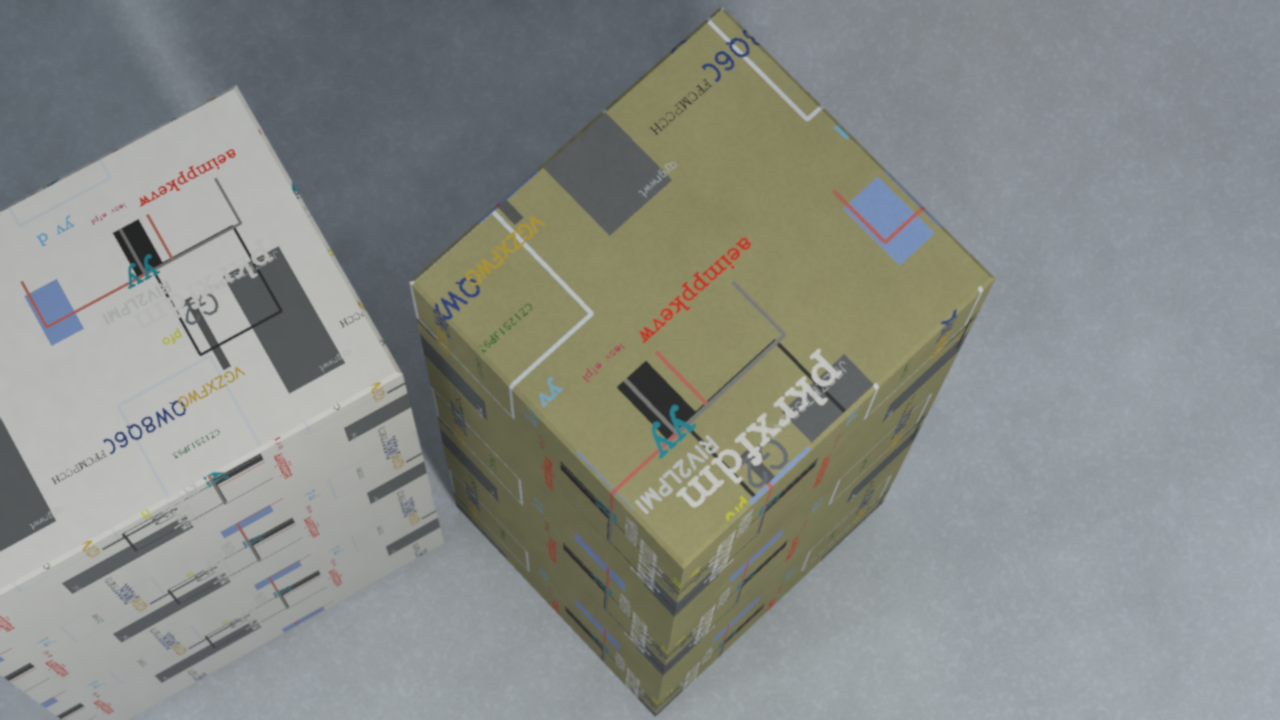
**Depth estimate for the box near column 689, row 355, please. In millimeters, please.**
493 millimeters.

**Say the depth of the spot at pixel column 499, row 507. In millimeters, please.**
619 millimeters.

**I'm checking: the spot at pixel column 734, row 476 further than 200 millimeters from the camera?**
Yep.

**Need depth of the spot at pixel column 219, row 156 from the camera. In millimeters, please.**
531 millimeters.

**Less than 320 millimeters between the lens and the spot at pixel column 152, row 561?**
Nope.

